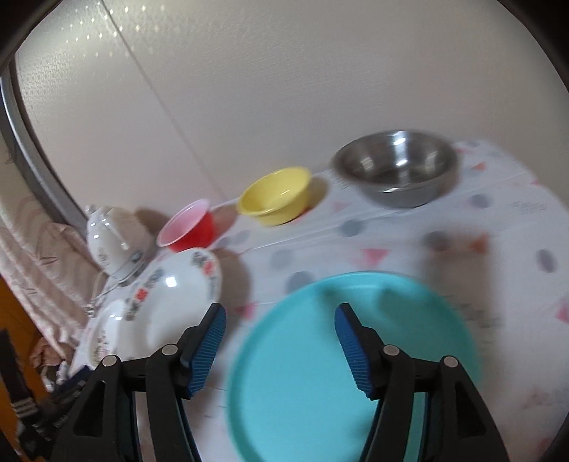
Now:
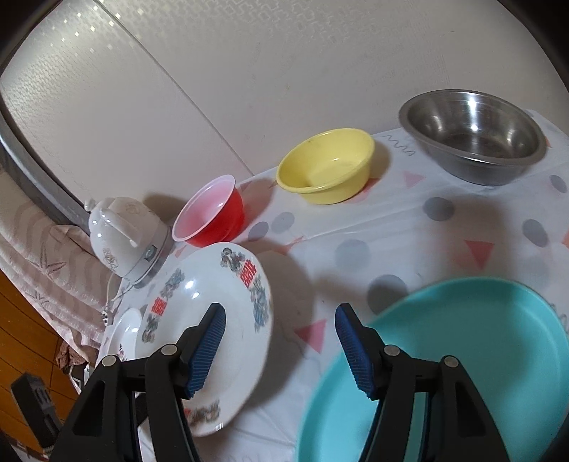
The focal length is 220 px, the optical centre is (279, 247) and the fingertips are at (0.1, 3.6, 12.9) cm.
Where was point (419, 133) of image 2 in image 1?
[347, 174]
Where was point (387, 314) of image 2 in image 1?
[293, 296]
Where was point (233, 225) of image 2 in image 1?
[204, 238]
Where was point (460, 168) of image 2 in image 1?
[380, 197]
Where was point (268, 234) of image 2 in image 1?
[229, 245]
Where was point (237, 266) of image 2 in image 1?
[202, 264]
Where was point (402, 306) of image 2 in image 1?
[303, 289]
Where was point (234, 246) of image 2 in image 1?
[203, 251]
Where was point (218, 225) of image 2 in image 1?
[193, 236]
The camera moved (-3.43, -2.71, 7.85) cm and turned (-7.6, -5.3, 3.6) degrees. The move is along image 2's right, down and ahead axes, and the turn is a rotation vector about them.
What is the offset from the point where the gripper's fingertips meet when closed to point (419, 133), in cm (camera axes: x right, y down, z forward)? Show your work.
Same point in image 1: (347, 174)
Lens distortion: too large to triangulate
Depth ≈ 14.3 cm
Right of the camera ≈ 12.2 cm
Down from the camera ≈ -10.0 cm
From the fingertips = (right, down, depth) − fingertips = (12.2, -10.0, 14.3) − (0.1, 3.6, 12.9) = (12.1, -13.6, 1.4) cm
Would the fingertips close on that exact spot? no
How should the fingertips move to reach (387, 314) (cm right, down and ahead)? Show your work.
Same point in image 1: (293, 296)
Lens distortion: too large to triangulate
Depth ≈ 12.2 cm
Right of the camera ≈ 6.8 cm
Down from the camera ≈ 4.2 cm
From the fingertips = (right, down, depth) − fingertips = (6.8, 4.2, 12.2) − (0.1, 3.6, 12.9) = (6.7, 0.6, -0.7) cm
Would the fingertips close on that exact spot? no
